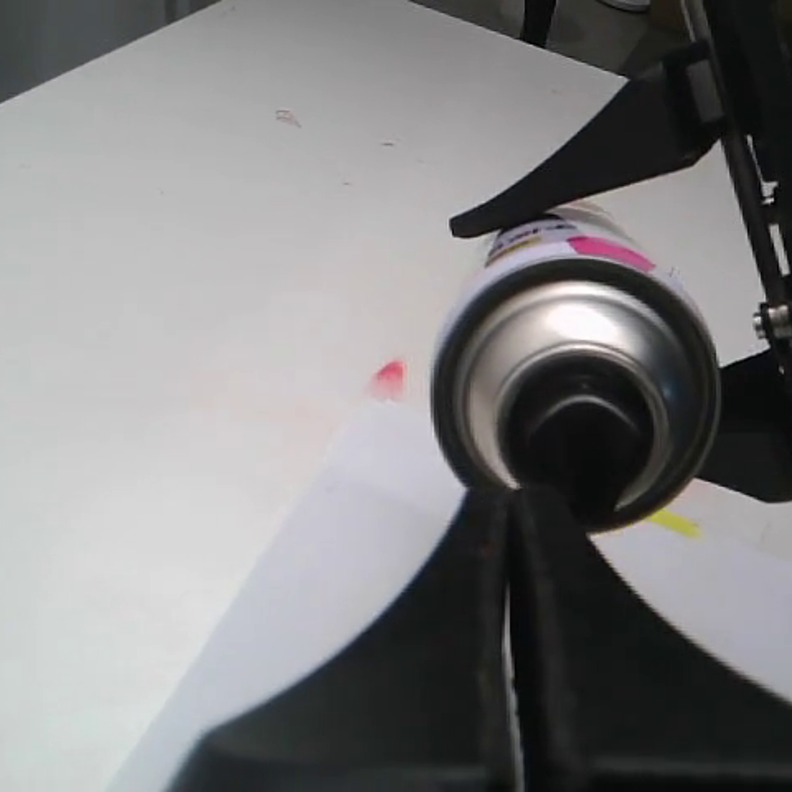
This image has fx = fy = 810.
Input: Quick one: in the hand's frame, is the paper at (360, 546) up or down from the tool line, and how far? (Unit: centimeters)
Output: down: 10.7
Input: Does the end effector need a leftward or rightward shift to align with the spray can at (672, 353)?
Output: right
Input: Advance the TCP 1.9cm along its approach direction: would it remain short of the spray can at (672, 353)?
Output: Yes
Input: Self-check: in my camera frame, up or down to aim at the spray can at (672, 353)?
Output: up
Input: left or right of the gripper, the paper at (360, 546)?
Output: left
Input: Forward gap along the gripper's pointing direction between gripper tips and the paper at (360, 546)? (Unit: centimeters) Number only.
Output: 16.9
